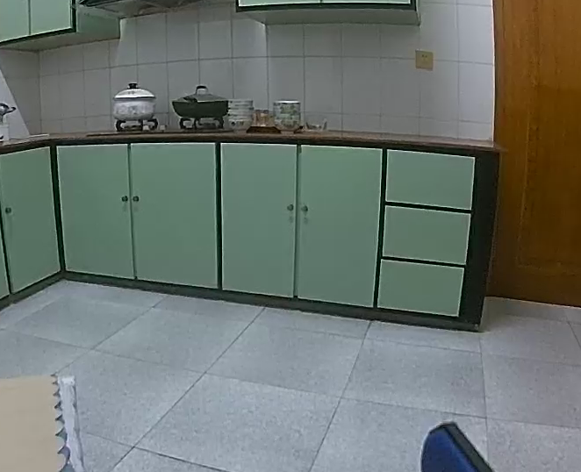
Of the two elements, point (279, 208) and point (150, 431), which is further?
point (279, 208)

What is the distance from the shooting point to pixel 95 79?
295.9cm

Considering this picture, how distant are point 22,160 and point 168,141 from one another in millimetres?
731

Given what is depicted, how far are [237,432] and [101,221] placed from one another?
58.85 inches

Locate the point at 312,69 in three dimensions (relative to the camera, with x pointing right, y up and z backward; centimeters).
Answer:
(13.0, 84.2, -265.2)

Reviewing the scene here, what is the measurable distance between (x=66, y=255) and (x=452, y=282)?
76.10 inches

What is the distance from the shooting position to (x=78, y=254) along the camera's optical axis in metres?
2.656

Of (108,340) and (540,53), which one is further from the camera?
(540,53)

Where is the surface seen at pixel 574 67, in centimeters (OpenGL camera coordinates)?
(142.8, 84.4, -231.4)

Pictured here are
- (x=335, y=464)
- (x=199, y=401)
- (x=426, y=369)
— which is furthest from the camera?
(x=426, y=369)

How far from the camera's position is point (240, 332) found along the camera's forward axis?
2.192 m

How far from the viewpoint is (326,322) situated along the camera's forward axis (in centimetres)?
231.7

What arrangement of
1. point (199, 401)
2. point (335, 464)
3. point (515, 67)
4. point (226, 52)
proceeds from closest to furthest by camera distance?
point (335, 464) < point (199, 401) < point (515, 67) < point (226, 52)

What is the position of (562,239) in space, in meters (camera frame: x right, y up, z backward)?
(1.395, 0.009, -2.506)

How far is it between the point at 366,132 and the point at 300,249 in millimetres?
742

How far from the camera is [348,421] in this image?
5.148 feet

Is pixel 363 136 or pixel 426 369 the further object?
pixel 363 136

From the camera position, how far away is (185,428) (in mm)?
1488

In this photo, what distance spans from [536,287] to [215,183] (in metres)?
1.698

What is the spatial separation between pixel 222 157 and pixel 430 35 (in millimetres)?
1196

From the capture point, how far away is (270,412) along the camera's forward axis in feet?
5.245

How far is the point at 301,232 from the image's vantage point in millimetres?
2307

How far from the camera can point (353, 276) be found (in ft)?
7.517
